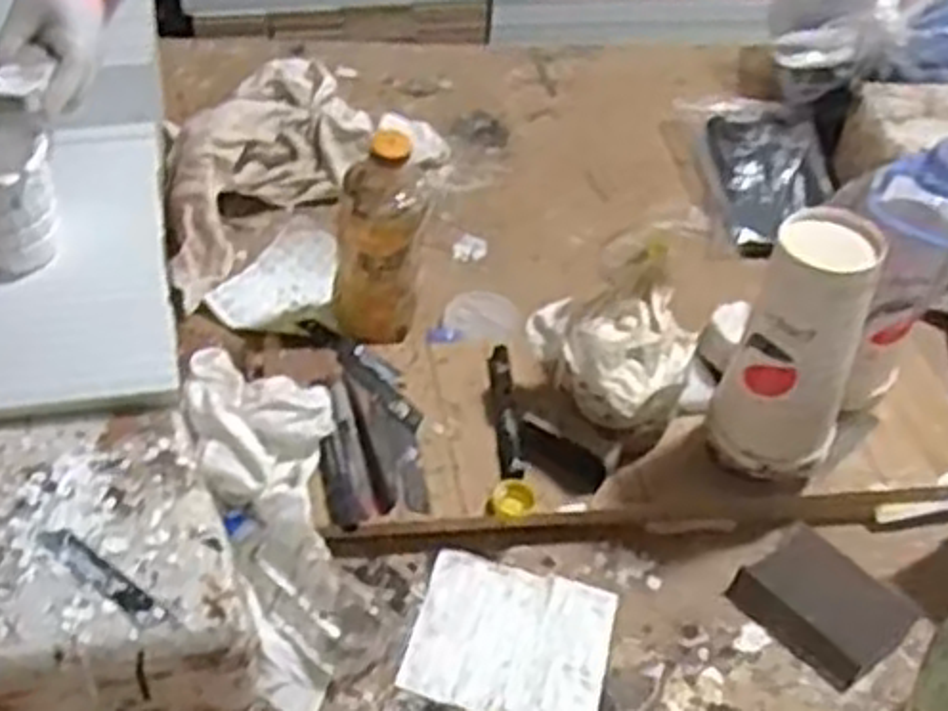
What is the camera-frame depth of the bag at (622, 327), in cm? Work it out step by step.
Edges: (644, 226), (644, 433)
Actual span across the line of sight: about 14.6 cm
Span in the image = 433 - 226 = 207 px
Focal length: about 1160 px
Distance from the camera = focal length * actual span / span in the image = 1160 * 14.6 / 207 = 81.8 cm
